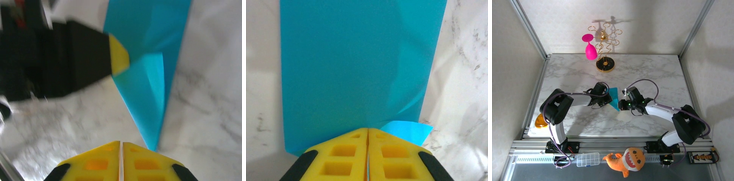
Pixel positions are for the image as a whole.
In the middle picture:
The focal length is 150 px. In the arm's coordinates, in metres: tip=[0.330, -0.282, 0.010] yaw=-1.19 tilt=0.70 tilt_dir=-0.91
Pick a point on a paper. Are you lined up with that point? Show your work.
Paper: at (359, 68)
Going straight down, the gripper lands at: (368, 135)
Error right in the picture ≈ -0.006 m
Error up in the picture ≈ 0.046 m
Picture right, in the arm's axes = (cos(yaw), sin(yaw)) = (cos(-1.19), sin(-1.19)) = (0.372, -0.928)
Picture up, in the arm's axes = (-sin(yaw), cos(yaw)) = (0.928, 0.372)
Move = error right · picture right + error up · picture up = -0.006 · (0.372, -0.928) + 0.046 · (0.928, 0.372) = (0.040, 0.023) m
Goal = tip + move = (0.330, -0.282) + (0.040, 0.023) = (0.370, -0.259) m
Length of the move = √(0.040² + 0.023²) = 0.046 m
Lined up (within 0.02 m)? 0.046 ≥ 0.02, so no
